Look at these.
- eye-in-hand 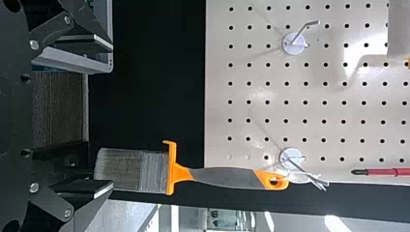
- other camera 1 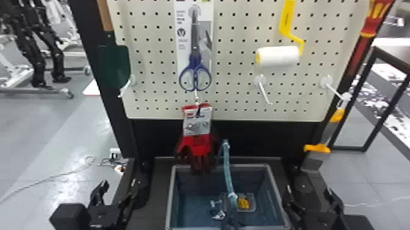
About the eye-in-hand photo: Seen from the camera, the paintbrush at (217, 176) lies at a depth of 25 cm.
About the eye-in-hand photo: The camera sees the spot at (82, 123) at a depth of 45 cm.
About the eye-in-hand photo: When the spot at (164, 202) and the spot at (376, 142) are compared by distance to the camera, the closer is the spot at (376, 142).
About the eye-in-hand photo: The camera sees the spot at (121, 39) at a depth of 41 cm.
